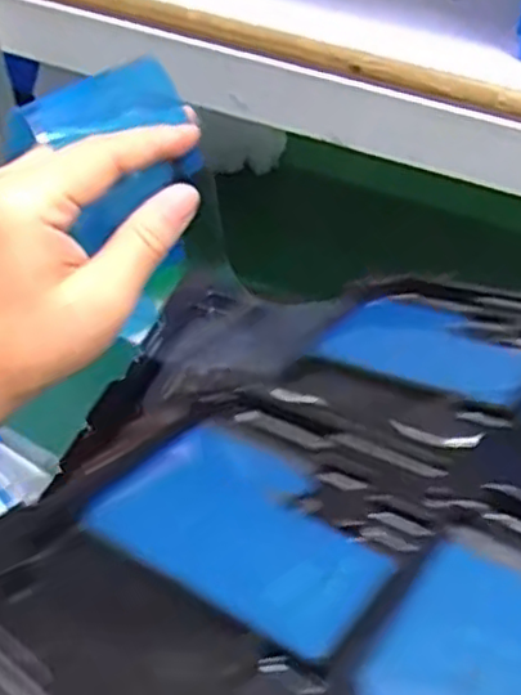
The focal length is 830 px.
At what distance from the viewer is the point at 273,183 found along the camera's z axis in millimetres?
703

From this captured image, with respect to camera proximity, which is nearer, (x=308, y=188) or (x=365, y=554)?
(x=365, y=554)

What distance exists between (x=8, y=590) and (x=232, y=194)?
0.512 m

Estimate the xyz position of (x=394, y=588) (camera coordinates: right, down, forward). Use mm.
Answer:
(39, 70, 241)

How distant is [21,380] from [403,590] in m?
0.157

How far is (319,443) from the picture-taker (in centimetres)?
29.1

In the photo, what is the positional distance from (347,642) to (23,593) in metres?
0.092

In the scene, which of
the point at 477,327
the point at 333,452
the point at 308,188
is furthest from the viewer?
the point at 308,188

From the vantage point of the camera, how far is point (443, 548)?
0.249 meters

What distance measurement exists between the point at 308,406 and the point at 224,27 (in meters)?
0.227

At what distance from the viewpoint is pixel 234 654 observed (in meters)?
0.225

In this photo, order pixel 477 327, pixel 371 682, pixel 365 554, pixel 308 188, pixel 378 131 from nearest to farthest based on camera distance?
pixel 371 682 < pixel 365 554 < pixel 477 327 < pixel 378 131 < pixel 308 188

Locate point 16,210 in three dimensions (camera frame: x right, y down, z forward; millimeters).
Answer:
(-84, -47, 287)

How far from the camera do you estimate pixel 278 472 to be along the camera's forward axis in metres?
0.281

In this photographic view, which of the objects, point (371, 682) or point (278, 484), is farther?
point (278, 484)

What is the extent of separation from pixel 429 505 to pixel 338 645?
0.057m

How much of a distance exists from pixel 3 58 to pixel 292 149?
0.267 m

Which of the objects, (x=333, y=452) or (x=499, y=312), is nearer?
(x=333, y=452)

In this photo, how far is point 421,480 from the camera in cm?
27.0

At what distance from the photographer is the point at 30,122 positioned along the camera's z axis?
322 mm

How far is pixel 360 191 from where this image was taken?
716 millimetres

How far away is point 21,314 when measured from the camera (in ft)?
0.974

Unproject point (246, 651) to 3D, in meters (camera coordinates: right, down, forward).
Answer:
(-0.004, 0.082, 0.226)
